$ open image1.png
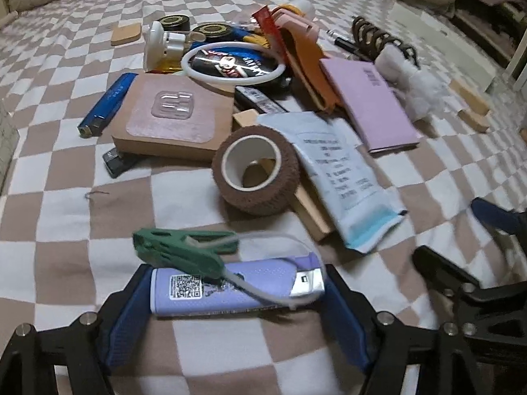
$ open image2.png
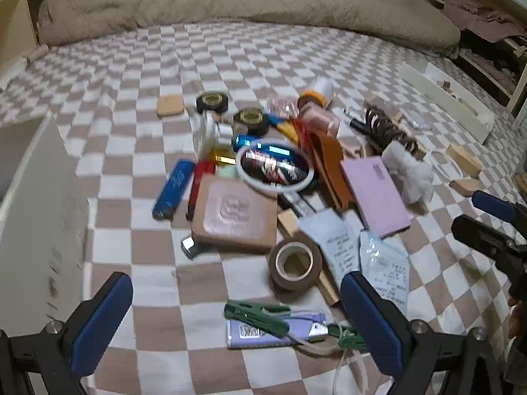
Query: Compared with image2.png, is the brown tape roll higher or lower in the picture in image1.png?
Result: Higher.
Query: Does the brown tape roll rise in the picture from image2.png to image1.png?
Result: Yes.
